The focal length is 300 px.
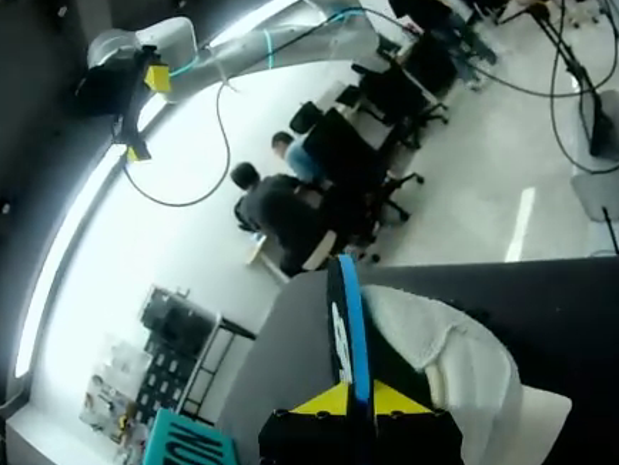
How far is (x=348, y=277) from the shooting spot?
0.429 ft

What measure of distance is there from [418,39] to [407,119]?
153.1 centimetres

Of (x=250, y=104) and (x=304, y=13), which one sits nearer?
(x=250, y=104)

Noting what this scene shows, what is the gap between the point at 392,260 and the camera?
6.535 ft

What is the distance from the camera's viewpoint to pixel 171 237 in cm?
281.4

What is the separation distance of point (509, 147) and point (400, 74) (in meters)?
1.51

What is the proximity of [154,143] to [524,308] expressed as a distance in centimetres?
344.9

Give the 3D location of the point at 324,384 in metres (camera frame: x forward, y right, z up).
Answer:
(0.323, 0.013, -0.178)

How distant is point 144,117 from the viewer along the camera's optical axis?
251.5 cm

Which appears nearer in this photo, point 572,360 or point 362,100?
point 572,360

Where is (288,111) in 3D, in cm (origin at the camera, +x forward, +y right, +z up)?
(335.9, -28.3, 141.8)

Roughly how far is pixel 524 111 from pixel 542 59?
2.892 ft

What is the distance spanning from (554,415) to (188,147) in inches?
133.15

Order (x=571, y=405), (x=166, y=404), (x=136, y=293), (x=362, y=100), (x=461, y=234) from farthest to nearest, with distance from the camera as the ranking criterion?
(x=362, y=100) → (x=136, y=293) → (x=166, y=404) → (x=461, y=234) → (x=571, y=405)

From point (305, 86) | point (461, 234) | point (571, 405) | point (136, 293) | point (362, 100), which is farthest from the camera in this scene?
point (305, 86)

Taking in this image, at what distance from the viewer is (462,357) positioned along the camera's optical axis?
0.10 m

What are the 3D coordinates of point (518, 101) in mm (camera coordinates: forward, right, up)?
(1731, 1509, 1065)

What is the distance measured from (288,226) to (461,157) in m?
1.36

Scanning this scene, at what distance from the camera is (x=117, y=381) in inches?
83.10

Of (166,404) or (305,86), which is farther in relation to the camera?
(305,86)

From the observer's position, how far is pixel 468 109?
242.1cm

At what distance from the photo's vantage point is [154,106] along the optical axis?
2547 millimetres

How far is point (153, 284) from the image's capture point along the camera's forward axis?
2.55 metres
